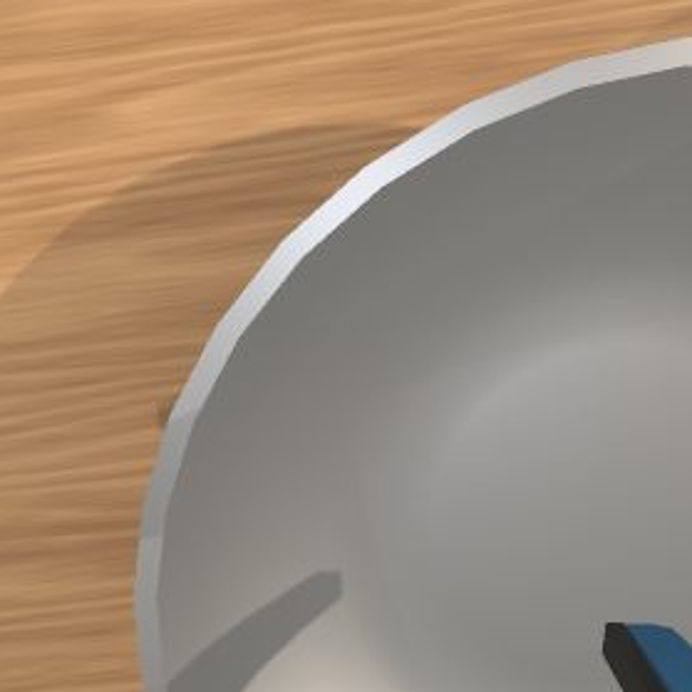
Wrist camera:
> How far from the camera would you say point <169, 363> is? Round it.
Approx. 11 centimetres
> Is the bowl at <584, 447> more distant from the camera than 6.8 centimetres?
Yes
> the depth at point <239, 162>? Round it.
Approx. 10 centimetres
> Okay, point <306, 321> versus point <636, 422>: which one's closer to the camera?
Point <306, 321>
> What distance is point <668, 239> from the camera at? Round it.
Approx. 10 centimetres
> Work out how far point <417, 492> is from the camera's viewpoint. Round it.
Approx. 11 centimetres
> Give me the depth of point <408, 487>. Round it.
Approx. 11 centimetres
